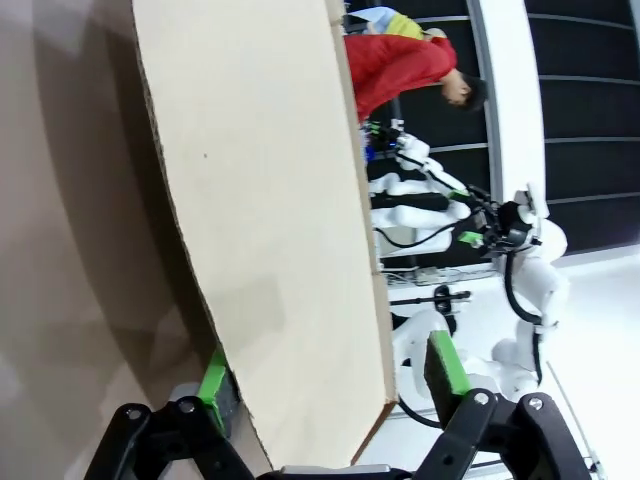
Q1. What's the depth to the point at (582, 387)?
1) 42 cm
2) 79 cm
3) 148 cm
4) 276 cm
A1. 4) 276 cm

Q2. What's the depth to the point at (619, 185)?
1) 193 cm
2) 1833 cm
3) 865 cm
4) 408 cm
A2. 4) 408 cm

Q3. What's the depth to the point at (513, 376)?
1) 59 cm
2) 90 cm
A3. 2) 90 cm

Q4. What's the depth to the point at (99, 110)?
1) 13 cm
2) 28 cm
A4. 1) 13 cm

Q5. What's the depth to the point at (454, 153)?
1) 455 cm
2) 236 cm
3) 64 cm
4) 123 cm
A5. 1) 455 cm

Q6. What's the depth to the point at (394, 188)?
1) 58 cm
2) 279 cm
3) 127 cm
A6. 2) 279 cm

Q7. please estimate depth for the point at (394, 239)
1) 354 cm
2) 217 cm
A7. 2) 217 cm

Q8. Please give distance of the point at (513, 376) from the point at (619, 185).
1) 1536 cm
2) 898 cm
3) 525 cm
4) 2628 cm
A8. 3) 525 cm

